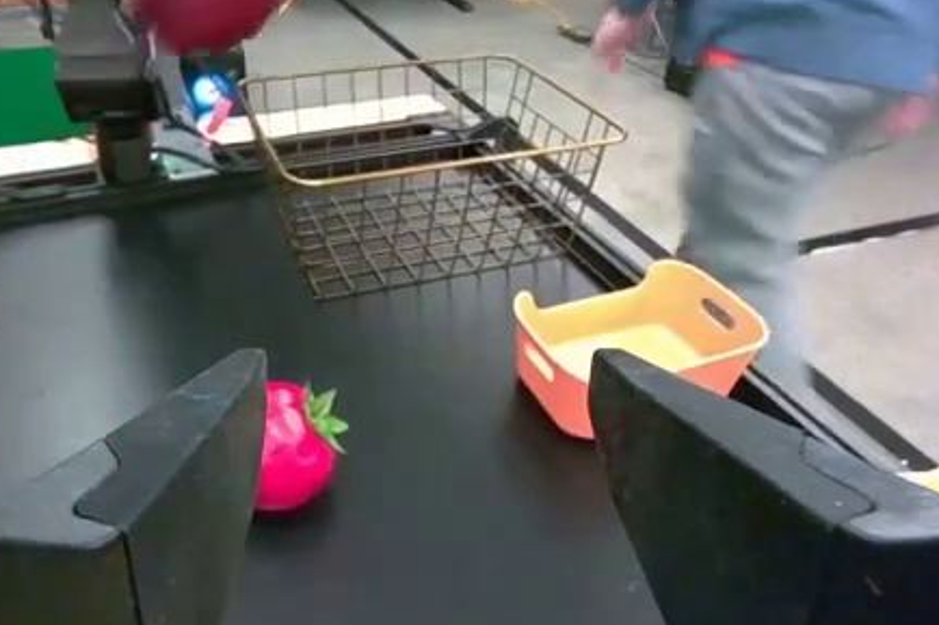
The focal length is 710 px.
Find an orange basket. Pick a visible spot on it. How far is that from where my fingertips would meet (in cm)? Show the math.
Where the fingertips would meet: at (448, 387), depth ≈ 10.9 cm
Orange basket: at (673, 318), depth ≈ 52.3 cm
Ahead = object depth - fingertip depth = 52.3 - 10.9 = 41.4 cm
Right of the fingertips ≈ 20.9 cm
Down from the fingertips ≈ 2.0 cm
Straight-line distance = sqrt(ahead^2 + right^2 + down^2) = sqrt(41.4^2 + 20.9^2 + 2.0^2) = 46.4 cm
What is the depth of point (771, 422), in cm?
7.9
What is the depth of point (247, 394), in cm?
9.2
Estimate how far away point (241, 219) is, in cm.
67.3
